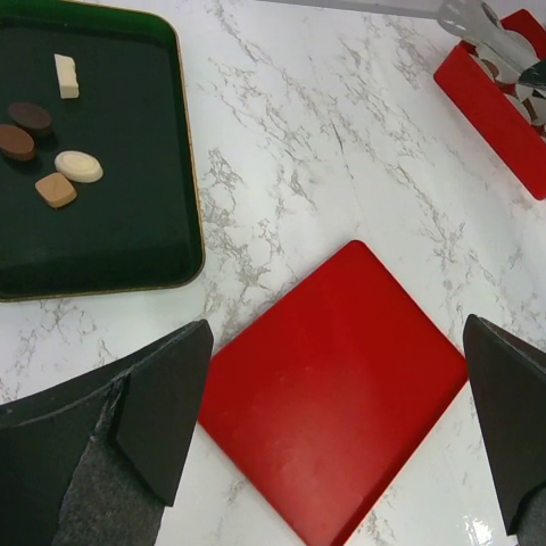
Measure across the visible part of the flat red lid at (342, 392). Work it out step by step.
True size ≈ 24.7 cm
Opposite edges: (247, 477), (428, 318)
Size in the image = √((428 - 247)² + (477 - 318)²) = 241 px
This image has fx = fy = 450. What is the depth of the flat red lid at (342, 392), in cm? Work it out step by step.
Depth = focal length × true size / size in the image = 450 × 24.7 / 241 = 46.1 cm
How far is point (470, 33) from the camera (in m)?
0.477
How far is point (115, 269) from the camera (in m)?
0.399
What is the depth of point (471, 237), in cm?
57.2
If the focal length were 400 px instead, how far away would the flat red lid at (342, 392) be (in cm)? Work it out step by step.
Depth = focal length × true size / size in the image = 400 × 24.7 / 241 = 41.0 cm
